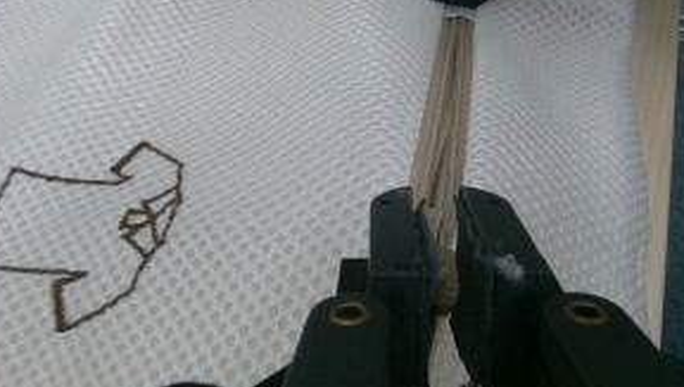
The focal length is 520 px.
Is the point at column 84, row 181 further back in the scene than the point at column 364, row 331? Return a boolean.
=> true
From where this photo was taken, how far away is the point at column 585, row 305?
=> 6.9 cm
If you measured straight from the point at column 364, row 331 to the point at column 635, row 15 with a ruler, what would you get?
=> 19.4 cm
What's the camera's distance to the point at column 635, row 15?
=> 19.6 cm
Less than 8.3 cm from the camera: is that where the point at column 623, row 3 is? Return a boolean.
=> false
How far is the point at column 666, row 157 from me, looking through this camera?
=> 17.7 cm
need distance the point at column 666, row 157 to the point at column 492, row 34
=> 8.2 cm
Does the point at column 492, row 34 sit beyond the 25 cm mark from the camera? Return a boolean.
=> false
